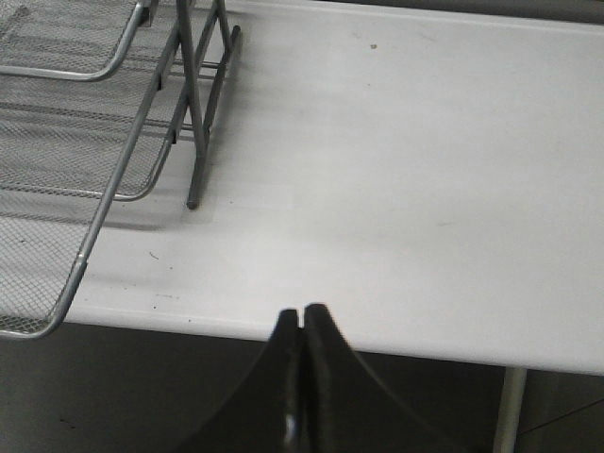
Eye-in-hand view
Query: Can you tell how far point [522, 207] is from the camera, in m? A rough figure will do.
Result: approx. 0.47 m
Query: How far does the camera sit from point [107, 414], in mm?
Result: approx. 991 mm
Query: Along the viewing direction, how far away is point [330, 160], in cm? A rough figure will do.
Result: approx. 49 cm
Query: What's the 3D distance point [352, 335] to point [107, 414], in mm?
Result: approx. 820 mm
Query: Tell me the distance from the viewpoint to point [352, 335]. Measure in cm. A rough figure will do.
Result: approx. 39 cm
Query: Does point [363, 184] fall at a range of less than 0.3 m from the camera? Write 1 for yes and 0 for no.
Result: 0
